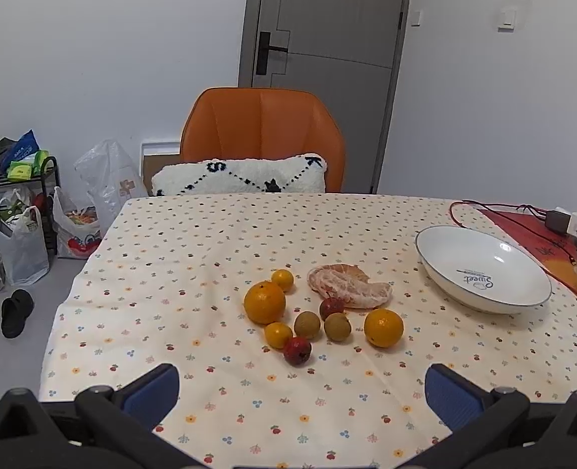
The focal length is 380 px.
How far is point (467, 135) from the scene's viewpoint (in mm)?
1431

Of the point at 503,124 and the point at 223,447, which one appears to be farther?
the point at 503,124

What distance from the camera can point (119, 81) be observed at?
5.493 ft

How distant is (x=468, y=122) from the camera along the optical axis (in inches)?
55.89

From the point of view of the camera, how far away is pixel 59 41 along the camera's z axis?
1.479 metres

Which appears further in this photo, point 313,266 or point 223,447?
point 313,266

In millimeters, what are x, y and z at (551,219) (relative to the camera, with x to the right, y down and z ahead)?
(615, -55, 722)

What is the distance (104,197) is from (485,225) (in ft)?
5.267

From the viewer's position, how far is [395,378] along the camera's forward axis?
30.7 cm

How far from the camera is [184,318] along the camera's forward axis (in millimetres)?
353

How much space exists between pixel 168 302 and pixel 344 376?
0.196 m

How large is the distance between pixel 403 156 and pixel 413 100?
1.065 ft

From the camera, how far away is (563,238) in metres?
0.704

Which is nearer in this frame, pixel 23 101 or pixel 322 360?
pixel 322 360

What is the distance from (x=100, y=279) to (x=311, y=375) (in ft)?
0.876

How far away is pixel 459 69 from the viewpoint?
1443 mm

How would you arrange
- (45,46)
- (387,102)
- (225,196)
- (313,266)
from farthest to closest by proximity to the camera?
(387,102) → (45,46) → (225,196) → (313,266)

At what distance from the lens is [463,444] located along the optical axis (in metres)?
0.062

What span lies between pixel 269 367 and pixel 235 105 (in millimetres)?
886

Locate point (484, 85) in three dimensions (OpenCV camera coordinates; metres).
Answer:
(0.788, -0.637, 1.294)

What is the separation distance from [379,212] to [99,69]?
170.1 cm

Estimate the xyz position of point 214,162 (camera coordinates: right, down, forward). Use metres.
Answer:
(-0.189, -0.187, 0.936)

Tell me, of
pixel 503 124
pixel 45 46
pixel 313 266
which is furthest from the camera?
pixel 45 46
